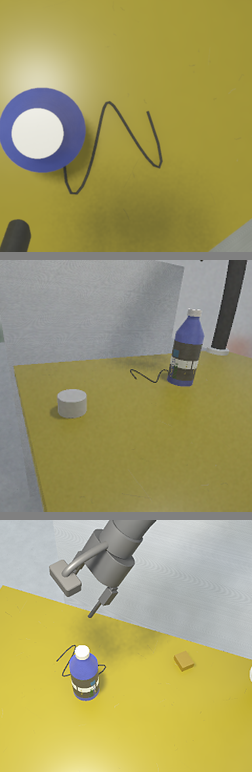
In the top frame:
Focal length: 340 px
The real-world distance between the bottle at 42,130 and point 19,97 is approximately 5.5 centimetres.
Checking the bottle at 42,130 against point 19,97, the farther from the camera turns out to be point 19,97.
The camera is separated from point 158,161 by 39.1 centimetres.
